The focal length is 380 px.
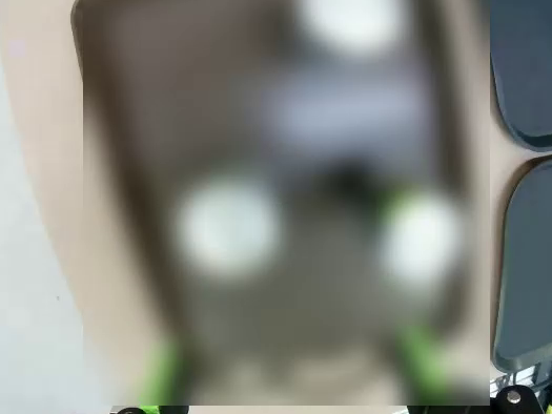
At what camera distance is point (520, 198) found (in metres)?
0.33

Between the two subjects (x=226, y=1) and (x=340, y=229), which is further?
(x=340, y=229)

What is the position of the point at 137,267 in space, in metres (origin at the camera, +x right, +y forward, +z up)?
(-0.124, 0.324, -0.053)

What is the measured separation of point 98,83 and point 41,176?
10.2cm

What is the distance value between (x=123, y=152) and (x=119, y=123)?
2.5 centimetres

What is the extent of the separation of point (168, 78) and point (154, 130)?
1.73 inches

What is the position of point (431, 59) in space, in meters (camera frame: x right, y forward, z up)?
(0.131, 0.288, 0.126)

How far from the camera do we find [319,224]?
1.056 ft

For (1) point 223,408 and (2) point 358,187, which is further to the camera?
(1) point 223,408

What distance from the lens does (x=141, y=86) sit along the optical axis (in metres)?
0.28

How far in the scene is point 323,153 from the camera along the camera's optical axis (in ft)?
1.00

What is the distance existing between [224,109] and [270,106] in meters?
0.04

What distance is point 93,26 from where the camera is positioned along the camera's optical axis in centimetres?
25.4

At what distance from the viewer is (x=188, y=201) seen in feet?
1.02

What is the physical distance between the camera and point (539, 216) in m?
0.34

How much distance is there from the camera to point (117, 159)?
29.6 cm

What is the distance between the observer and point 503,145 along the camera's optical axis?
0.31 meters

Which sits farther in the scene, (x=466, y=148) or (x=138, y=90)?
(x=466, y=148)

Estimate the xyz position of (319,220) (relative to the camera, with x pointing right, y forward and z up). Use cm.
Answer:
(3.6, 32.1, -1.1)

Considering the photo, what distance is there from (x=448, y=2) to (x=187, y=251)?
31.7cm

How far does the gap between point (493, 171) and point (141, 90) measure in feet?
1.05
